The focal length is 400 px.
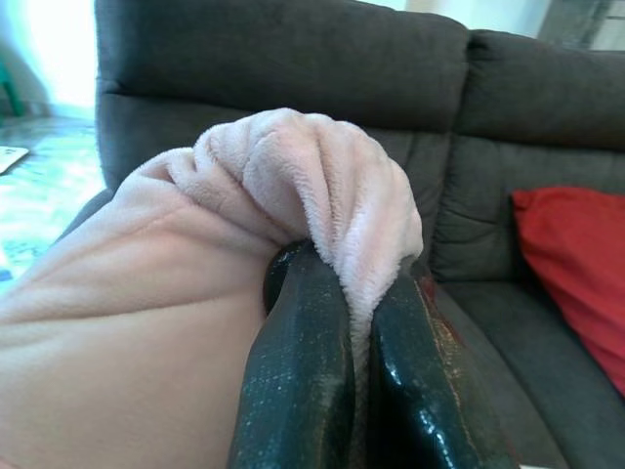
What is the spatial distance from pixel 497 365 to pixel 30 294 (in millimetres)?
696

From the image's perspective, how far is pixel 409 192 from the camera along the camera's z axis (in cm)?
9.9

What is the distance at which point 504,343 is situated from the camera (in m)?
0.699

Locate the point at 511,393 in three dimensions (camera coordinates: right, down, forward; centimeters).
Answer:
(30.2, 25.2, 59.4)

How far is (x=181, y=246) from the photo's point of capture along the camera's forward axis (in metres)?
0.101

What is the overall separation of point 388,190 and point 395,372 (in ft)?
0.146

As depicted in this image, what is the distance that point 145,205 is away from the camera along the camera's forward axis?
10.4 cm

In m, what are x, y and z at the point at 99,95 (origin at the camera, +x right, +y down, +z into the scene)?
(-0.353, -0.219, 0.641)

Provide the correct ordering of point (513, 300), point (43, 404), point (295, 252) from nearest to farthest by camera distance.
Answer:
point (43, 404)
point (295, 252)
point (513, 300)

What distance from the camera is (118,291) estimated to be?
0.090 meters

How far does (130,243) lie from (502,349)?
73.0 cm

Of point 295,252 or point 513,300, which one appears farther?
point 513,300

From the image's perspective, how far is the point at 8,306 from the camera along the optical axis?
0.279 feet

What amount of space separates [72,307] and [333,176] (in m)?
0.064

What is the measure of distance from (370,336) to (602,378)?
0.768m

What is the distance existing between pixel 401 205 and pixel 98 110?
0.693 meters

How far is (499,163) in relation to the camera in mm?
836

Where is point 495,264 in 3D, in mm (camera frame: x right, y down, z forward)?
(403, 79, 866)

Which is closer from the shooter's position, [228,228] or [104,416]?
[104,416]

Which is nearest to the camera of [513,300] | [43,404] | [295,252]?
[43,404]

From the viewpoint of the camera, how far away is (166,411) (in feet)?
0.264

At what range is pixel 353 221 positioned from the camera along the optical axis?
0.261 ft

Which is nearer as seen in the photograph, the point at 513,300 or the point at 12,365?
the point at 12,365
